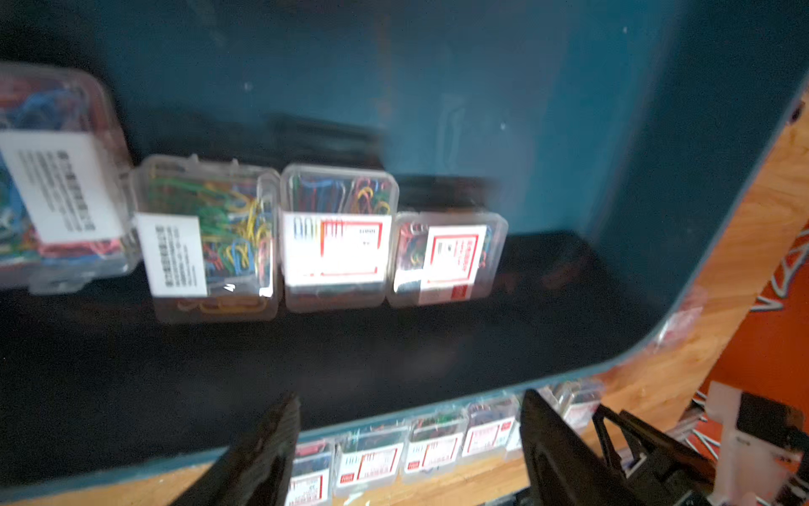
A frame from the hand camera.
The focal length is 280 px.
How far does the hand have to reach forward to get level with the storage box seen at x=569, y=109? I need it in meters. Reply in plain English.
The storage box seen at x=569, y=109 lies ahead of the gripper tips, along the gripper axis, by 0.128 m.
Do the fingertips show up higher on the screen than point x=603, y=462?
Yes.
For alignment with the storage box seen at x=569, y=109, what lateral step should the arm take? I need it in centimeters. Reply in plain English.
The lateral move that lines the hand up with the storage box seen at x=569, y=109 is 9.9 cm right.
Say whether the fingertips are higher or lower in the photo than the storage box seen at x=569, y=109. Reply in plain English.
The fingertips are lower in the photo.
